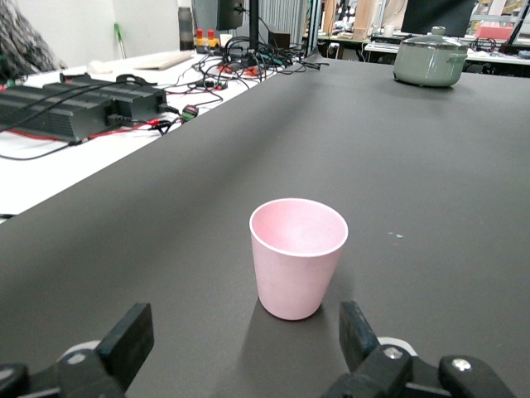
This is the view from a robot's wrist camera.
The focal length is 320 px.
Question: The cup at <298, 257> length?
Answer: Around 10.1 centimetres

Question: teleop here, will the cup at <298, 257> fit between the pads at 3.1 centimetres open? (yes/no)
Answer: No

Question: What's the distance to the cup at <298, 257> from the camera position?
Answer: Around 22.0 centimetres

